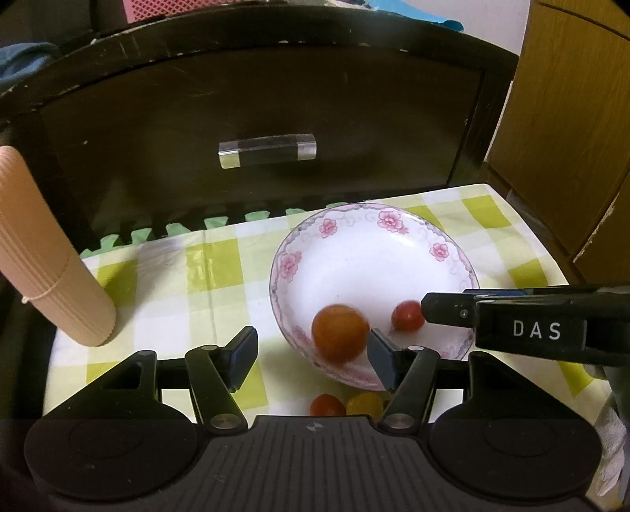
Query: From the camera, how far is the surface at <298, 248> (centimeters)?
Result: Around 26.9cm
Query: distance from the large orange-red tomato at pixel <339, 332> to the plate at pixel <365, 236> (centimeters)?
Result: Around 12.3cm
Query: Distance from camera: which is greater, the glossy green-and-white checked cloth at pixel <212, 272> or the small red tomato at pixel <327, 405>?
Result: The glossy green-and-white checked cloth
Query: When you look at this photo, can you tell me which of the two, the yellow tomato at pixel <364, 404> or the large orange-red tomato at pixel <339, 332>, is positioned farther away from the camera that took it?
Result: The large orange-red tomato
Query: distance from camera to the smooth red cherry tomato at pixel <407, 315> (centimeters)?
Result: Around 23.0cm
Query: From the camera's point of view, is the surface at <363, 397> or the plate at pixel <365, 236> farther away?
Result: The plate at pixel <365, 236>
Query: Estimate depth: the surface at <208, 407>. (in centimeters)
Result: Around 6.6cm
Query: What distance is the surface at <475, 165> from the camera at (centimeters)?
Result: Around 33.2cm
